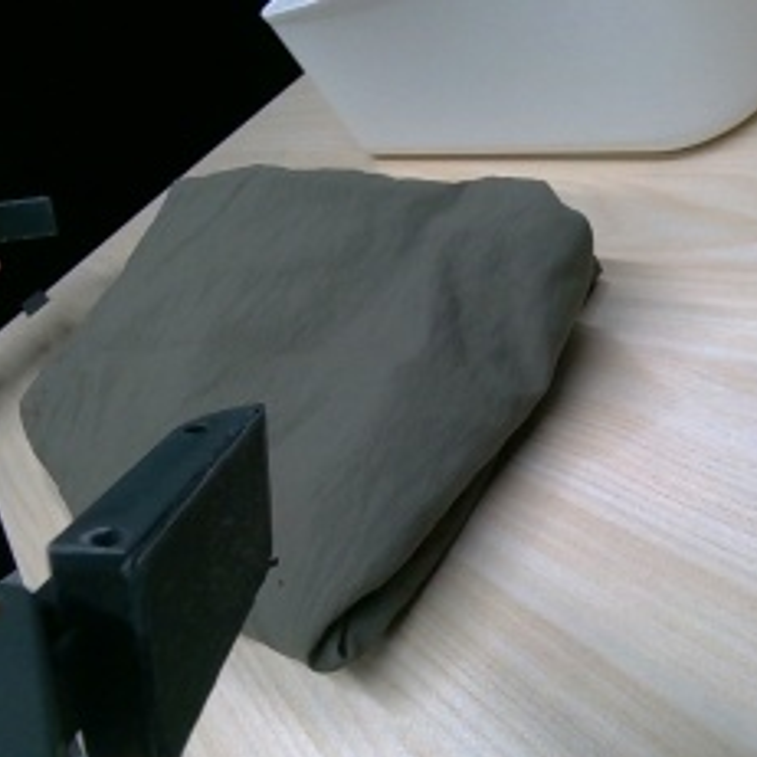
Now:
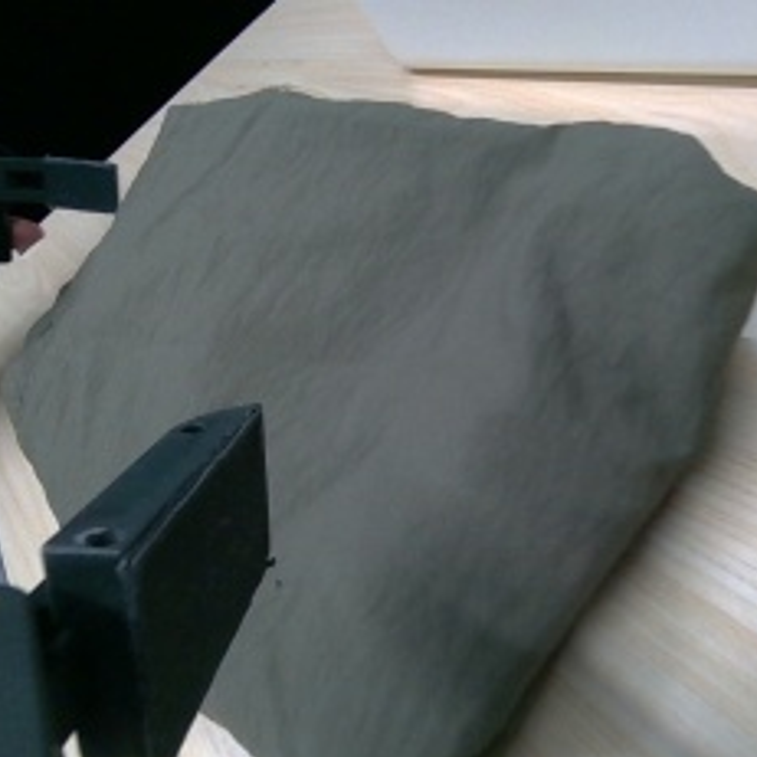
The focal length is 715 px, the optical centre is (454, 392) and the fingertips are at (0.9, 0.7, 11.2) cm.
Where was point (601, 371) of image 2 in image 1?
[480, 336]
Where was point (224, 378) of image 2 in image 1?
[211, 369]
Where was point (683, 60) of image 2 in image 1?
[572, 142]
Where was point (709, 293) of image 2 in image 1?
[549, 279]
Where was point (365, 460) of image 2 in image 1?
[314, 413]
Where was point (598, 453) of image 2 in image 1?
[474, 387]
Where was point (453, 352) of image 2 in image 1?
[380, 334]
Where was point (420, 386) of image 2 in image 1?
[356, 360]
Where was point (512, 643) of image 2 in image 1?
[413, 519]
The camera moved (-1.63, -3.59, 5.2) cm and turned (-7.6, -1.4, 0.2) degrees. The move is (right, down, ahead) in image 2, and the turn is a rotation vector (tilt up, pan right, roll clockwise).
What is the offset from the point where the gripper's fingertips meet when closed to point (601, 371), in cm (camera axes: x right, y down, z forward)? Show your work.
Match in image 1: (480, 336)
Lens distortion: small
With the camera's turn undone = (480, 336) rotated by (7.6, 1.4, -0.2) degrees = (498, 239)
Disparity in y = 239 - 371 = -132 px
Pixels from centre = 239 - 392 = -153 px
Depth = (focal length * move down - pixels from centre * move ahead) / disparity = (715 * (-3.59) - (-153) * 5.2) / (-132) = (-2566.85 - (-795.6)) / (-132) = -1771.25 / (-132) = 13.4 cm
Right of the camera = (x - centre x) * depth / focal length = (601 - 454) * 13.4 / 715 = 2.8 cm
Down from the camera = (y - centre y) * depth / focal length = (371 - 392) * 13.4 / 715 = -0.4 cm
Offset = (right, down, depth) - fingertips = (2.8, -0.4, 13.4) - (0.9, 0.7, 11.2) = (1.9, -1.1, 2.2) cm
Is that point where the fingertips would close? no
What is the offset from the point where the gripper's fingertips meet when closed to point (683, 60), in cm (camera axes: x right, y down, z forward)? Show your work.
Match in image 1: (572, 142)
Lens distortion: small
With the camera's turn undone = (572, 142) rotated by (7.6, 1.4, -0.2) degrees = (596, 28)
Disparity in x = 596 - 683 = -87 px
Pixels from centre = 596 - 454 = 142 px
Depth = (focal length * move right - pixels from centre * move ahead) / disparity = (715 * (-1.63) - 142 * 5.2) / (-87) = (-1165.45 - 738.4) / (-87) = -1903.85 / (-87) = 21.9 cm
Right of the camera = (x - centre x) * depth / focal length = (683 - 454) * 21.9 / 715 = 7.0 cm
Down from the camera = (y - centre y) * depth / focal length = (60 - 392) * 21.9 / 715 = -10.2 cm
Offset = (right, down, depth) - fingertips = (7.0, -10.2, 21.9) - (0.9, 0.7, 11.2) = (6.1, -10.9, 10.7) cm
Is that point where the fingertips would close? no
